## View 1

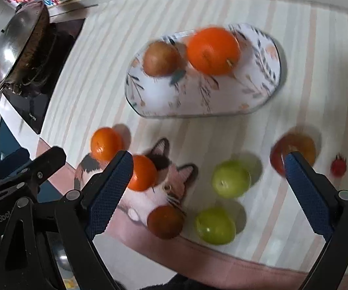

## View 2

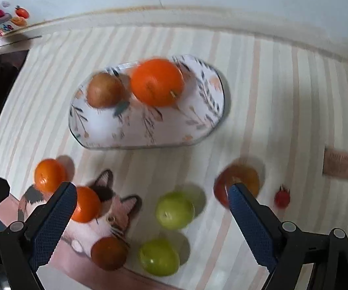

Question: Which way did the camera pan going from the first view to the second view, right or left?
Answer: right

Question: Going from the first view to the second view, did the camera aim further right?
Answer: yes

